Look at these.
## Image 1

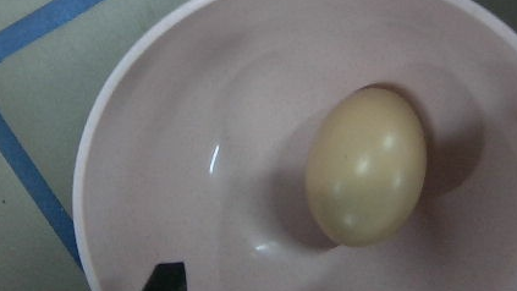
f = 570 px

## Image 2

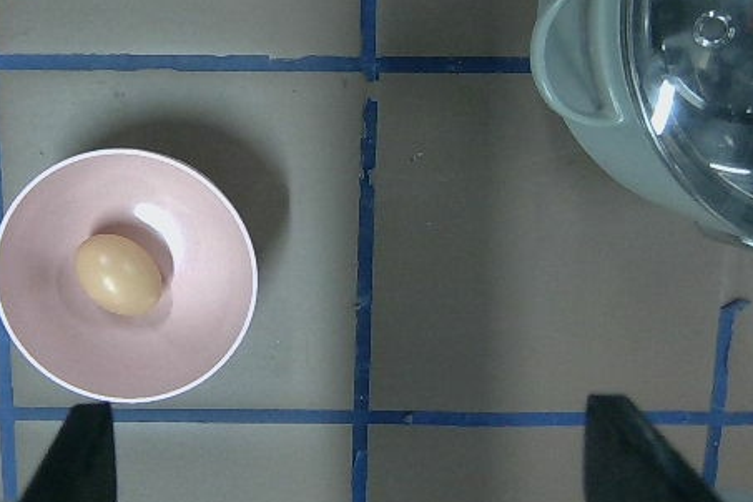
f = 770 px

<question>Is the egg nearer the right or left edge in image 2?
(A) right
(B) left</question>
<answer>(B) left</answer>
